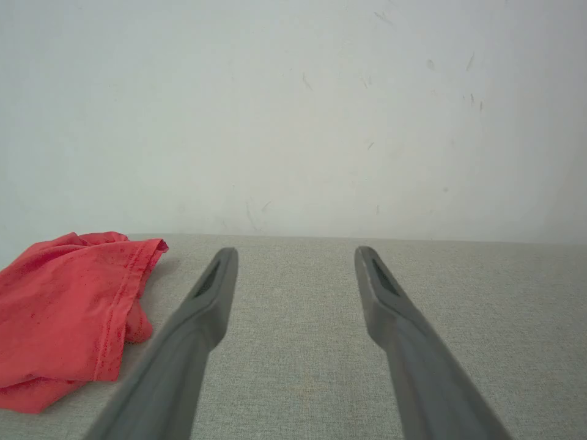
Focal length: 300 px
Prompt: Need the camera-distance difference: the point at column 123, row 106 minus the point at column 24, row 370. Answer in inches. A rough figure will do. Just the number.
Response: 12

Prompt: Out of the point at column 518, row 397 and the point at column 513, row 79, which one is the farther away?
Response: point at column 513, row 79

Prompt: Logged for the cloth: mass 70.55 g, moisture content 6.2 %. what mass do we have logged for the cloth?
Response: 70.55 g

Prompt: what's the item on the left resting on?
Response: The red cloth is lying on the grey, fabric-textured surface.

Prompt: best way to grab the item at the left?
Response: Pinch a raised fold and lift gently

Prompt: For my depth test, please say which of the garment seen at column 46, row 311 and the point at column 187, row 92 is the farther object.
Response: point at column 187, row 92

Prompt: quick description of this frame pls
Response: Two gripper fingers reach over a grey textured surface with a crumpled red cloth at the left and a scuffed pale wall behind.

